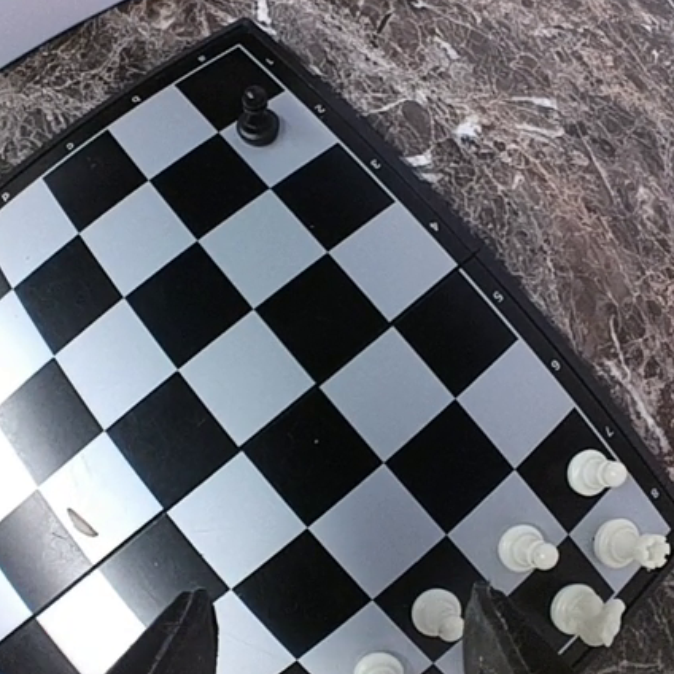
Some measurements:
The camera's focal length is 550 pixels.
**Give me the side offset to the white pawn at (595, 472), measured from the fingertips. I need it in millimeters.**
86 mm right

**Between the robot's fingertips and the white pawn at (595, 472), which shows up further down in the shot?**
The robot's fingertips

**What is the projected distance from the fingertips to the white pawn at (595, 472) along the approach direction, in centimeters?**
About 6.9 cm

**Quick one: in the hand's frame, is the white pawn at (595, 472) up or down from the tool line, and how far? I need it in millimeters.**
24 mm down

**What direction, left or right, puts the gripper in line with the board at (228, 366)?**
Left

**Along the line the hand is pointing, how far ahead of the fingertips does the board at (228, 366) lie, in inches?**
About 3.5 in

